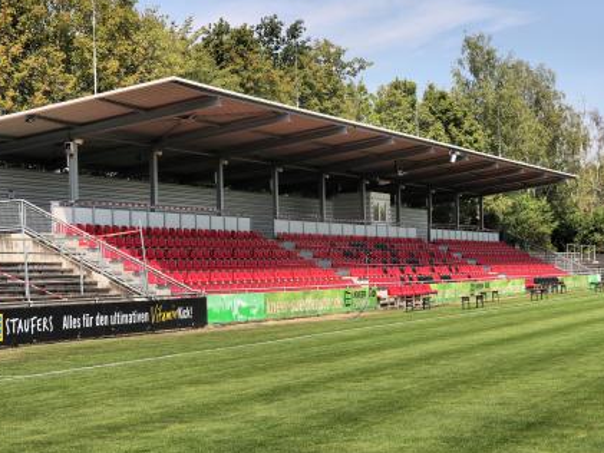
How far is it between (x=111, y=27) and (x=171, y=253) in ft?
74.2

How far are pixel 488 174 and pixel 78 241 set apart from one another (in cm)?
3669

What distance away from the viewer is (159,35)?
5297 cm

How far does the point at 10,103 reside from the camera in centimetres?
4369

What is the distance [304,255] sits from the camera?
41.4 metres

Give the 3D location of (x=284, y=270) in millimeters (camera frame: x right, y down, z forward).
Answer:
(-821, 2088, 36148)

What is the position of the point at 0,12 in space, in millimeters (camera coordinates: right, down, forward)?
(-17558, -12494, 44314)

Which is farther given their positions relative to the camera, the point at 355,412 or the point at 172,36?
the point at 172,36

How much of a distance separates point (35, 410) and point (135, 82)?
4088cm

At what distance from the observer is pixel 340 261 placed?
138ft

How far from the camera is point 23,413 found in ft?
34.2

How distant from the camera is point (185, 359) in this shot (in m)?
16.5

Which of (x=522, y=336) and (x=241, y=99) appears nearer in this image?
(x=522, y=336)

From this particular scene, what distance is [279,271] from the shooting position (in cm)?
3552

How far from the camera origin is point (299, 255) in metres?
40.8

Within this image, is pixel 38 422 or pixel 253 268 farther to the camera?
pixel 253 268

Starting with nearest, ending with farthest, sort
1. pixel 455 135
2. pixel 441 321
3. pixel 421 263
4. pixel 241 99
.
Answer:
1. pixel 441 321
2. pixel 241 99
3. pixel 421 263
4. pixel 455 135

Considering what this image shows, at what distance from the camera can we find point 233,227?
40.3 metres

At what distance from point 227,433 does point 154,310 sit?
16045 millimetres

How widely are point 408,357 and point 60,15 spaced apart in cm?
3855

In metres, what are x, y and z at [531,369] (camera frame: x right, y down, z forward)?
(3.90, 2.42, 12.89)

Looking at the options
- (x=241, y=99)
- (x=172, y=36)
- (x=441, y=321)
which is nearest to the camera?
(x=441, y=321)

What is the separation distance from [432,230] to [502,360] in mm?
44844
